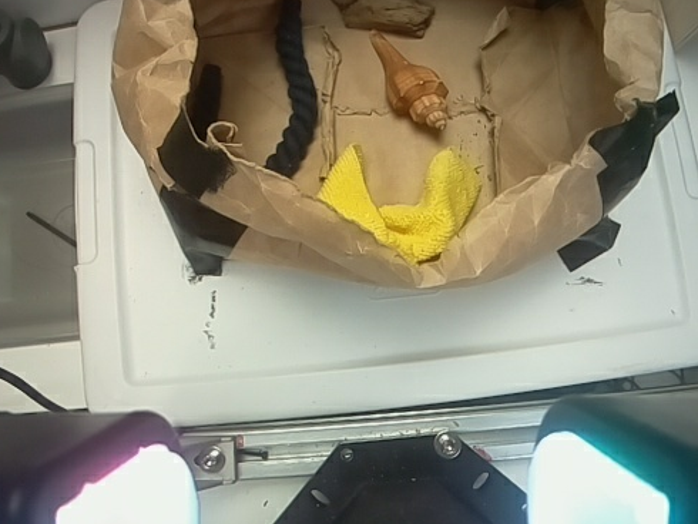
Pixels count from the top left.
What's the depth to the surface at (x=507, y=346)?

28.4 centimetres.

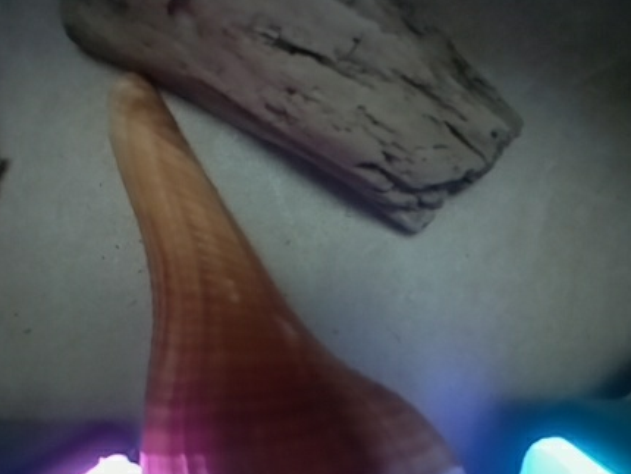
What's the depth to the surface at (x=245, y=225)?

6.6 centimetres.

